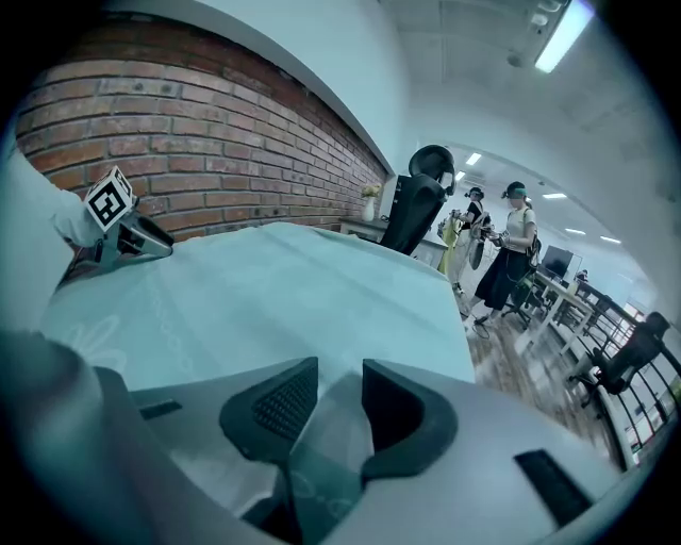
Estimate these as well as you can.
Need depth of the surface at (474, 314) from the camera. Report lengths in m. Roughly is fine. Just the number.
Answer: 1.6
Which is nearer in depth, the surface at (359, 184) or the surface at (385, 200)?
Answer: surface at (359, 184)
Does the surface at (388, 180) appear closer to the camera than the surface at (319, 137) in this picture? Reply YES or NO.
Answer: NO
